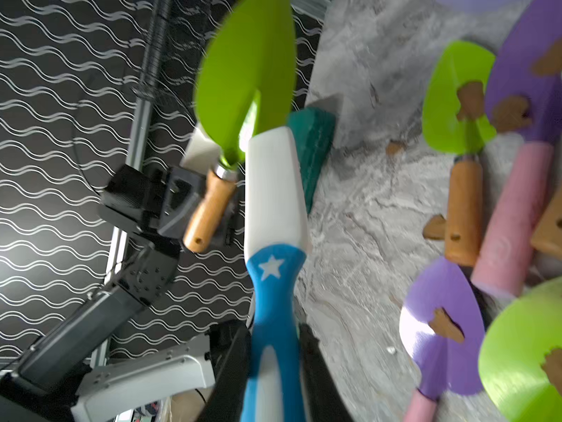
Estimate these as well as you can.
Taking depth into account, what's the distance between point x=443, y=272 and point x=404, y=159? about 5.3 inches
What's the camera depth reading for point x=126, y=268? about 12.2 inches
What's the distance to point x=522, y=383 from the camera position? about 6.4 inches
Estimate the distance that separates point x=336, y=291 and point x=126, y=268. about 11.8 inches
